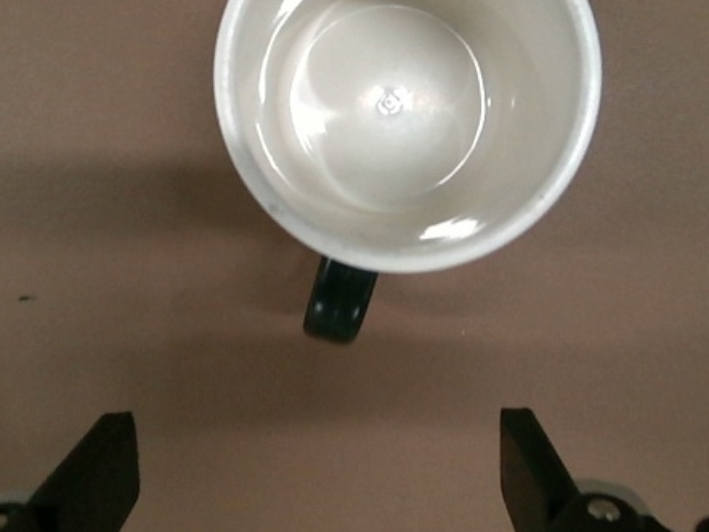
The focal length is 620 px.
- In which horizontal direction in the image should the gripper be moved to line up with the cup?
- Right.
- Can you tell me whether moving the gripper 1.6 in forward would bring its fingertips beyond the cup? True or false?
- False.
